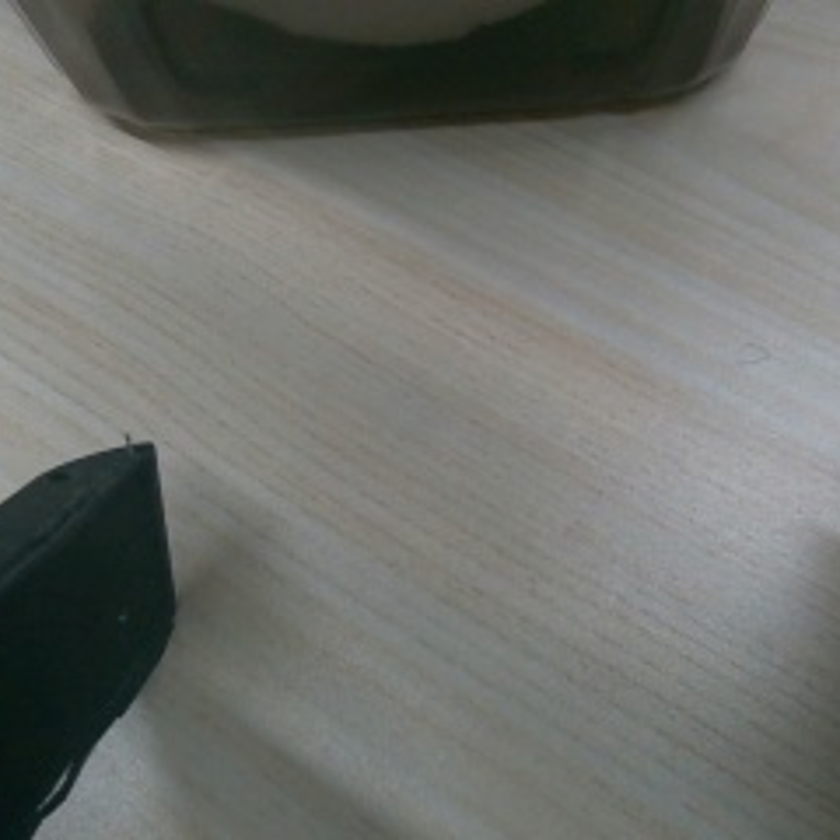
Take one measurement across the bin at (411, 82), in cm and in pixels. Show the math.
Actual span ≈ 11.1 cm
Edge pixels: (61, 68), (726, 68)
Span in the image = 726 - 61 = 665 px
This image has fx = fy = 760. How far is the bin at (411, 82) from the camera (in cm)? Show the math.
Depth = focal length * actual span / span in the image = 760 * 11.1 / 665 = 12.7 cm
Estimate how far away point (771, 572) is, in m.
0.10
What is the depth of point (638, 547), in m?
0.10
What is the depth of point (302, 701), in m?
0.09
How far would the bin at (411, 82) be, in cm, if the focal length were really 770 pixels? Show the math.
Depth = focal length * actual span / span in the image = 770 * 11.1 / 665 = 12.9 cm
